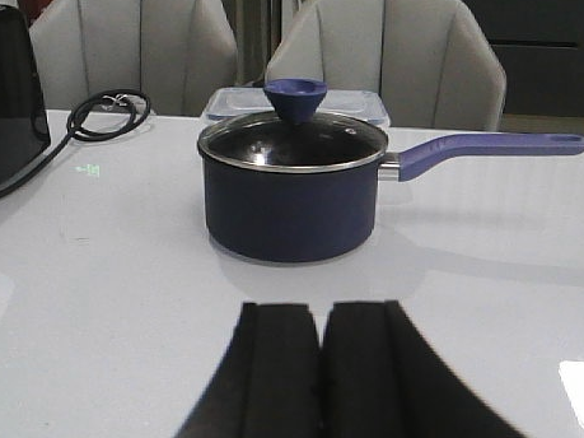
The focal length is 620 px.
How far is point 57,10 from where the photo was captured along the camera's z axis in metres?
1.425

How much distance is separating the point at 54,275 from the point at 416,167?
32.5 cm

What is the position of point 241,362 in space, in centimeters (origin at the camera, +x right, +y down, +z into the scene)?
(-0.8, 2.4, 10.7)

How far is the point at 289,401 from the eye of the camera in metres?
0.097

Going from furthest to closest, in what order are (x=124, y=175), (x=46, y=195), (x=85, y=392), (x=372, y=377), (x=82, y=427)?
(x=124, y=175) → (x=46, y=195) → (x=85, y=392) → (x=82, y=427) → (x=372, y=377)

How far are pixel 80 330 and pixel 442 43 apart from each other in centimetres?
101.0

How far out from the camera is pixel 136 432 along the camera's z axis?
370 mm

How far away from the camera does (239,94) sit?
745 mm

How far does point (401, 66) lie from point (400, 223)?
0.750 meters

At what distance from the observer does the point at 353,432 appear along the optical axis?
93mm

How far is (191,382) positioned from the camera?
0.409m

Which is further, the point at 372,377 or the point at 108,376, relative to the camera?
the point at 108,376

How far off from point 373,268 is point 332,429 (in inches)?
17.82

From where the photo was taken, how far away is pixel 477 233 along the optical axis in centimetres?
60.7

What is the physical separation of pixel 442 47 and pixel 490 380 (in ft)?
3.166

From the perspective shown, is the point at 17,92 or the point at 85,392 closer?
the point at 85,392

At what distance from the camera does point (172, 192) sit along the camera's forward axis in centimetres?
68.3

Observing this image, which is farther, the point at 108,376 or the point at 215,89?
the point at 215,89

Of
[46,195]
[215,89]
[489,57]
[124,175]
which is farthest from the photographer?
[215,89]

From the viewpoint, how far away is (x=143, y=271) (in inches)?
20.94

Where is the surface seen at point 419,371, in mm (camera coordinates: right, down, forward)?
(20, 24, 102)

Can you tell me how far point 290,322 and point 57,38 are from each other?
1.483 meters

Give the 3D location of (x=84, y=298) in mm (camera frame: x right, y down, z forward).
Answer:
(-159, 60, 493)
